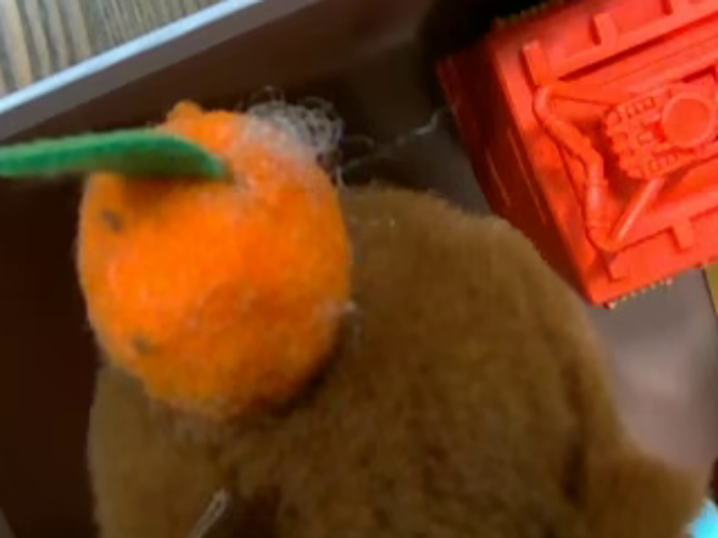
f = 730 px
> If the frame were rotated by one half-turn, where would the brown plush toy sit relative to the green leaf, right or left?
Left.
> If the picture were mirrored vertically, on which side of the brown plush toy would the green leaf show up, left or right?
Left.
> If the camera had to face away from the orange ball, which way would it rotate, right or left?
Right.
